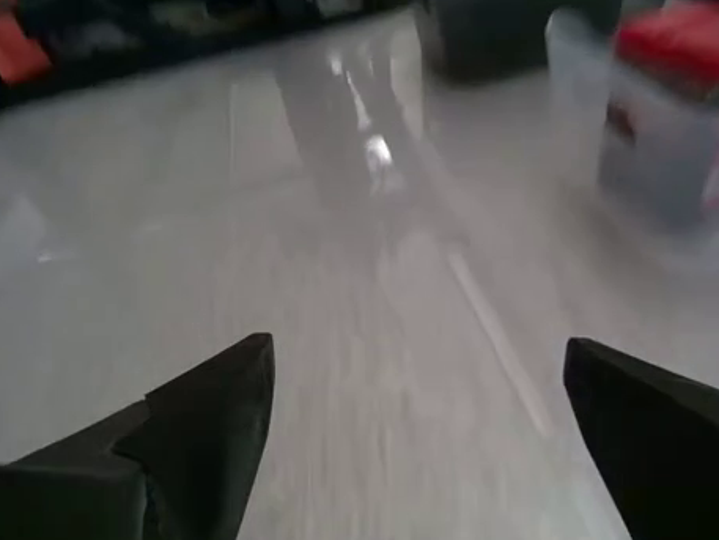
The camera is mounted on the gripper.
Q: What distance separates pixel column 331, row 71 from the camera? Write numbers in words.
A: Fifty-two centimetres.
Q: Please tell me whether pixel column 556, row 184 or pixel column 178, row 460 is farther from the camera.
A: Pixel column 556, row 184.
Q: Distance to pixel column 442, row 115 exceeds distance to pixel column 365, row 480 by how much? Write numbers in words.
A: Twenty-one centimetres.
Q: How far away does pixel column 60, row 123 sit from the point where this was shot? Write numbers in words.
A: Fifty-six centimetres.
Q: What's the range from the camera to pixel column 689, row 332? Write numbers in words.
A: Twenty centimetres.
